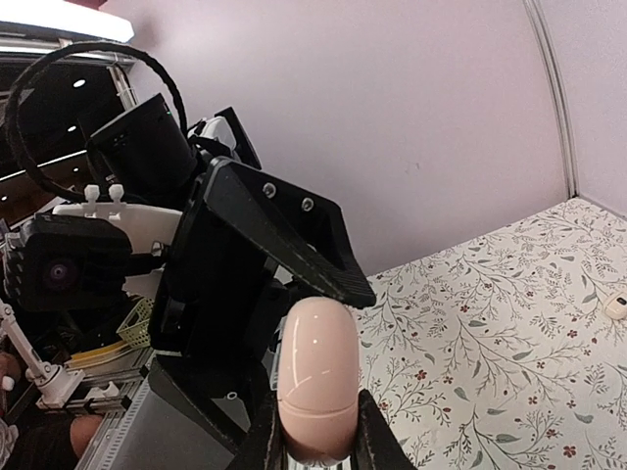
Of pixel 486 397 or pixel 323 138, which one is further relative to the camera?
pixel 323 138

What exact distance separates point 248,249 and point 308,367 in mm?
99

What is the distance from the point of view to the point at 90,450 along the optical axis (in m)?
0.509

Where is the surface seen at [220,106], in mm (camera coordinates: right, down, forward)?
(-218, -296, 719)

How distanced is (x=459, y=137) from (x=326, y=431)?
2.614ft

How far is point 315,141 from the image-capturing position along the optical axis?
747 millimetres

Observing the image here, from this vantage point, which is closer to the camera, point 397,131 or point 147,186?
point 147,186

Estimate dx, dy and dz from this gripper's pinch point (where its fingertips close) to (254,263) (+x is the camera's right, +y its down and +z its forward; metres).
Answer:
(-0.032, -0.037, 0.074)

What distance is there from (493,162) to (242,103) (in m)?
0.627

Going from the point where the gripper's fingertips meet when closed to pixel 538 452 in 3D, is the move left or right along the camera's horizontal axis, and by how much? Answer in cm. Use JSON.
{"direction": "right", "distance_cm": 25.7}

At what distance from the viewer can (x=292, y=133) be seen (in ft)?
2.432

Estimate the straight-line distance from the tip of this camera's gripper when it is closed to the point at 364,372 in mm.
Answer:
469

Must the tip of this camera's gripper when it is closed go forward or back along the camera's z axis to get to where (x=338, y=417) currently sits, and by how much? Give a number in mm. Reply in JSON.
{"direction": "back", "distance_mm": 26}

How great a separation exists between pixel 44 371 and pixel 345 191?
987 mm

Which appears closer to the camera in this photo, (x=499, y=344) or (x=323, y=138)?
(x=499, y=344)

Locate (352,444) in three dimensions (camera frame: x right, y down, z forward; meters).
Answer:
(0.009, 0.053, 0.072)

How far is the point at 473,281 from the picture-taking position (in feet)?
2.015

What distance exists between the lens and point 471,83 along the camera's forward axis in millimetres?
680

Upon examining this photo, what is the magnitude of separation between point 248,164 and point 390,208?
16.09 inches

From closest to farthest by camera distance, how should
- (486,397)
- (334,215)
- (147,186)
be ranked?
1. (334,215)
2. (147,186)
3. (486,397)

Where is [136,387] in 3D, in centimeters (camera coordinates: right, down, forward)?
(-44.7, 38.5, 69.6)

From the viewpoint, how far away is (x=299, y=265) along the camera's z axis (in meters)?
0.108

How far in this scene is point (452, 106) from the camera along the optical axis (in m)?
0.703

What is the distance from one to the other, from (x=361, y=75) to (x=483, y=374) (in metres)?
0.636

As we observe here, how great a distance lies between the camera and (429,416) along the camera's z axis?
0.389 metres

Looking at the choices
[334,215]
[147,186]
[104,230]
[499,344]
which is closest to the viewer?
[104,230]

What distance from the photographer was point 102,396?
2.252 feet
